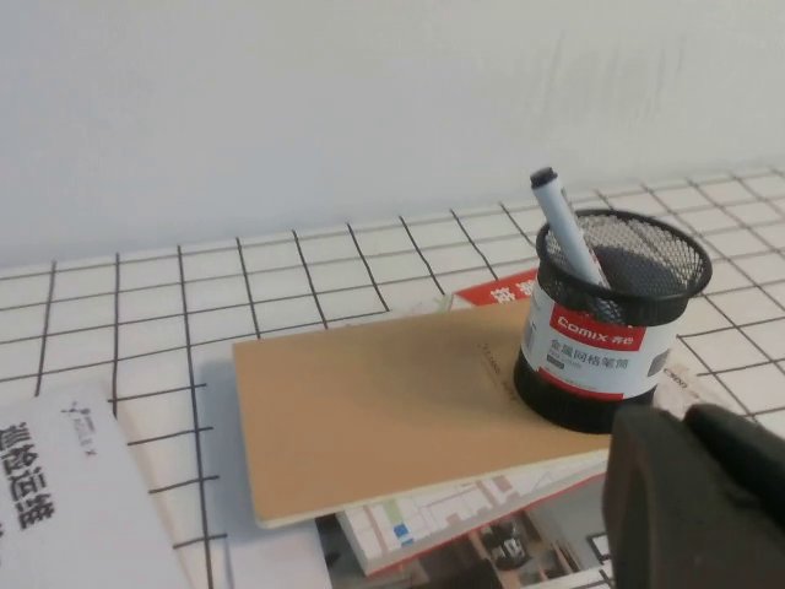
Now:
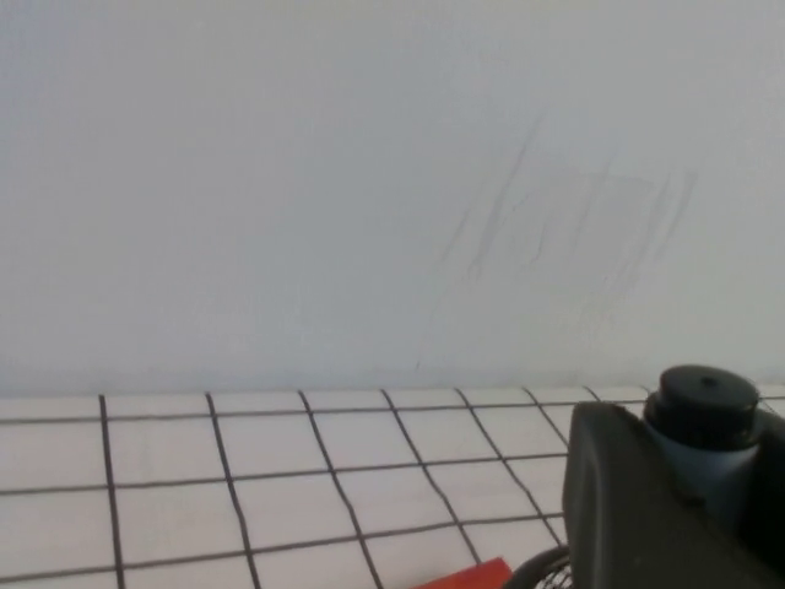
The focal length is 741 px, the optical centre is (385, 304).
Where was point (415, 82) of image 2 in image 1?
[494, 34]
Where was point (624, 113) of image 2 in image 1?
[632, 17]
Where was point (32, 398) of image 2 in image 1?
[326, 240]
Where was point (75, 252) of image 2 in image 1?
[335, 161]
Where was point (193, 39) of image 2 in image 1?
[376, 44]
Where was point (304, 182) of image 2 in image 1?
[443, 102]
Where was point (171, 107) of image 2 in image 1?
[370, 79]
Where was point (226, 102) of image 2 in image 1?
[396, 70]
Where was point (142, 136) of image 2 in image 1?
[359, 97]
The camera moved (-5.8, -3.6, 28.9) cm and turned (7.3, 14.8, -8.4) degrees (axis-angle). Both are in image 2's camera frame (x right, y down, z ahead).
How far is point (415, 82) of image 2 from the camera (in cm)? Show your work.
Match in image 1: (494, 34)
Lens distortion: small
With the camera's turn undone = (494, 34) rotated by (-7.3, -14.8, 8.4) degrees = (331, 143)
Shift in x = 331 - 415 = -84 px
Pixels from centre = 331 - 385 = -54 px
Depth = (focal length * move right - pixels from centre * move ahead) / shift = (741 * (-5.8) - (-54) * 28.9) / (-84) = (-4297.8 - (-1560.6)) / (-84) = -2737.2 / (-84) = 32.6 cm
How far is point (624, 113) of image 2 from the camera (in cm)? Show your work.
Match in image 1: (632, 17)
Lens distortion: small
With the camera's turn undone = (632, 17) rotated by (-7.3, -14.8, 8.4) degrees = (456, 155)
Shift in x = 456 - 624 = -168 px
Pixels from centre = 456 - 385 = 71 px
Depth = (focal length * move right - pixels from centre * move ahead) / shift = (741 * (-5.8) - 71 * 28.9) / (-168) = (-4297.8 - 2051.9) / (-168) = -6349.7 / (-168) = 37.8 cm
